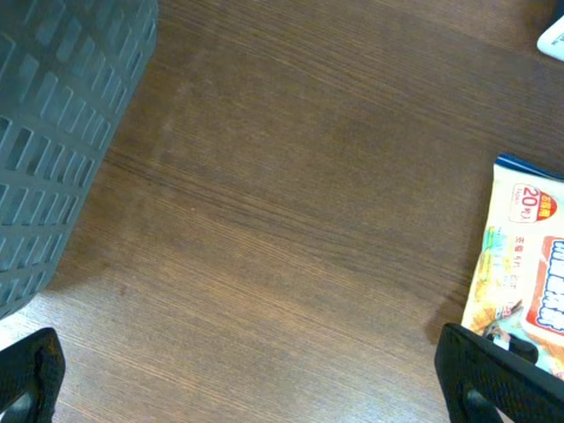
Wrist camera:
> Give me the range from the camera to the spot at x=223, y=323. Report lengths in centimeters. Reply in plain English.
Its depth is about 37.8 centimeters.
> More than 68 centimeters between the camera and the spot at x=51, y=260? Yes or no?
No.
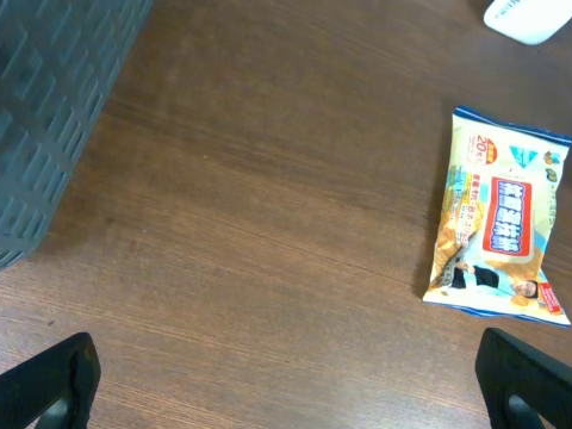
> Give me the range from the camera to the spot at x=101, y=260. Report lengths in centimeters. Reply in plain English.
Its depth is about 34.5 centimeters.
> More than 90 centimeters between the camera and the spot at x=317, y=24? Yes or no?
No.
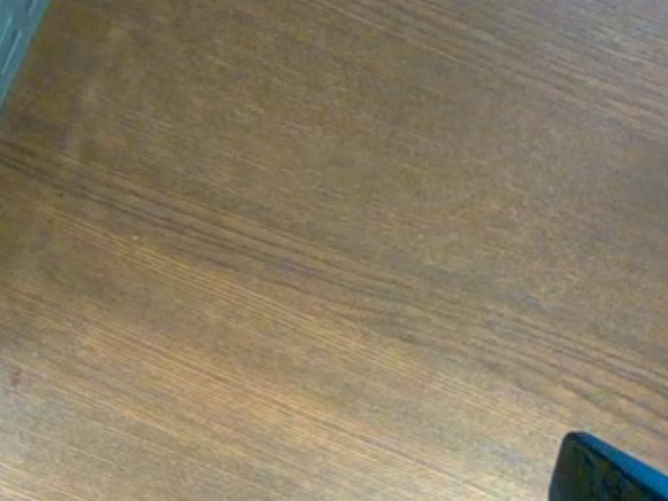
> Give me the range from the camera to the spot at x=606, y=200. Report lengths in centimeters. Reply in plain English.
Its depth is about 41.8 centimeters.
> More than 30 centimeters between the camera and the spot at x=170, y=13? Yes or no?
Yes.
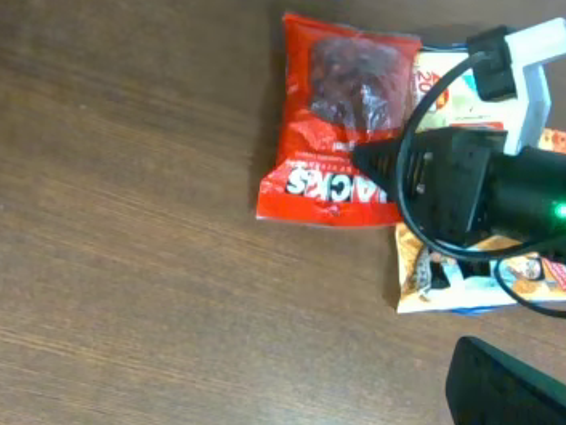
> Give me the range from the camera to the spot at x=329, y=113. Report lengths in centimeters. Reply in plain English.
Its depth is about 39.3 centimeters.
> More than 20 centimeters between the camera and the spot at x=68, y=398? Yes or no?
Yes.
